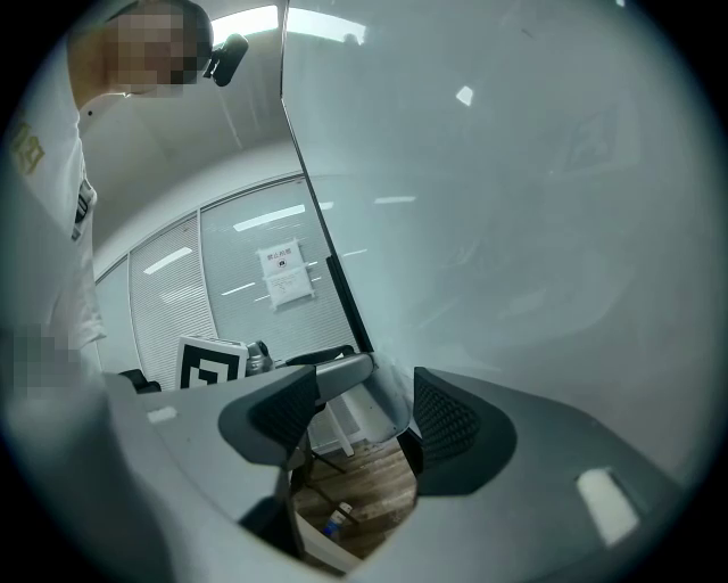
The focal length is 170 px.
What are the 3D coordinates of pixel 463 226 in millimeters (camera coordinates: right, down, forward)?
(45, -28, 70)

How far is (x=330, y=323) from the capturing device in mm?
1243

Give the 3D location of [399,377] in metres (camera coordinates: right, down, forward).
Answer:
(0.042, 0.106, 0.190)

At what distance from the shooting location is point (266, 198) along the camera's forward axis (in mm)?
1266

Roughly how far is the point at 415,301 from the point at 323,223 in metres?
0.23

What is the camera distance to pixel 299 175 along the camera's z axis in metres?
1.35

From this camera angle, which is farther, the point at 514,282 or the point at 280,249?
the point at 280,249

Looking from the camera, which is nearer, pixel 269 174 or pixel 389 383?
pixel 389 383

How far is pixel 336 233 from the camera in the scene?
9.55 inches

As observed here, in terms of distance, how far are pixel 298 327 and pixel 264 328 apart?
0.26m

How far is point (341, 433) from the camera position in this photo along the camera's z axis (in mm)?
1037

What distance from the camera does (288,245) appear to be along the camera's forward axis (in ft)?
4.09

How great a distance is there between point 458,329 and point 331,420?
1.37 metres

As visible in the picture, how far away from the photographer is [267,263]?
3.909ft

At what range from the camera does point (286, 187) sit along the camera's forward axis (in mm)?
1318

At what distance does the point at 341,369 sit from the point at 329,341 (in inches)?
44.73

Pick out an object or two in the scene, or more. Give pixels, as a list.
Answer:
- clear whiteboard box (370, 402)

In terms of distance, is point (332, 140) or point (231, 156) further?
point (231, 156)
